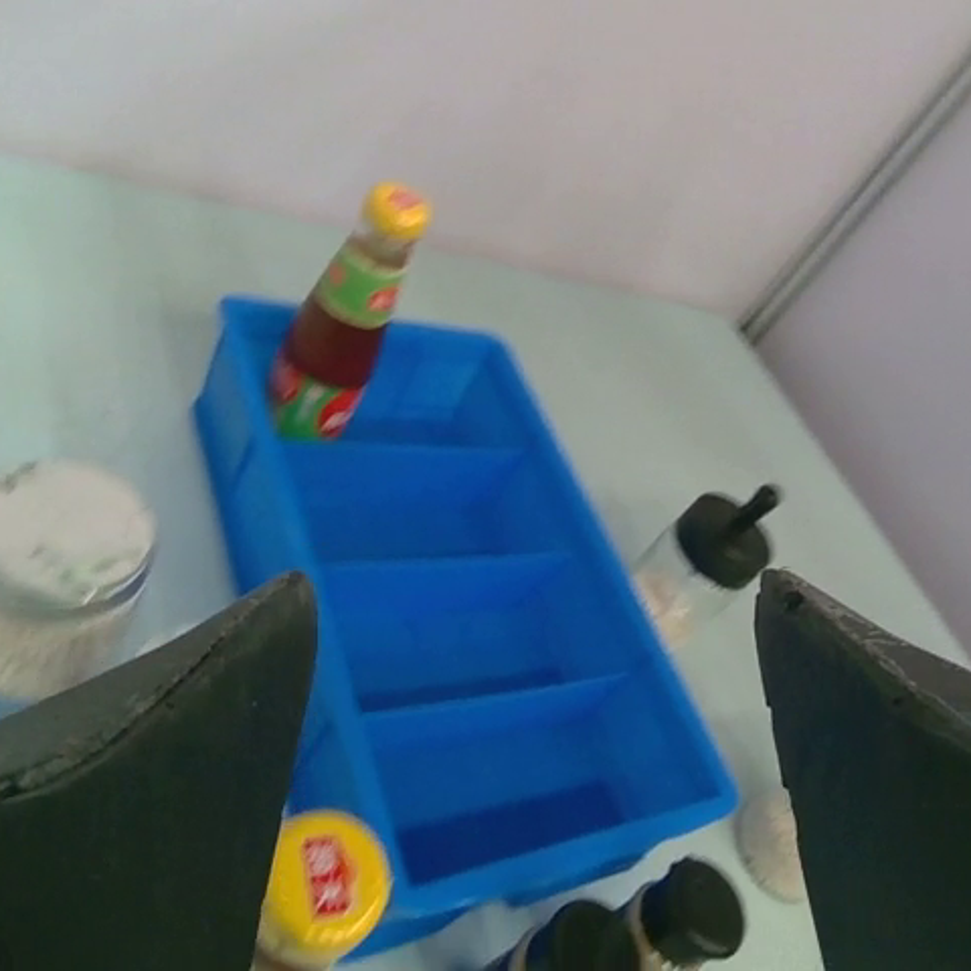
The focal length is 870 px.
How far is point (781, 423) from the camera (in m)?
0.94
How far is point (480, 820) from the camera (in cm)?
44.7
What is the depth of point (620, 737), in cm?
49.3
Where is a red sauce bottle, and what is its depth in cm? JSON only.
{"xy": [322, 369], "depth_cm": 47.0}
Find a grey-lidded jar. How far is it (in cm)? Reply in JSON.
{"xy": [55, 535], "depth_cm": 27.4}
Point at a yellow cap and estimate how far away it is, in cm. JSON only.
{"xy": [393, 211], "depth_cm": 42.2}
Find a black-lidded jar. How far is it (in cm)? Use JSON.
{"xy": [579, 931], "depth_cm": 32.5}
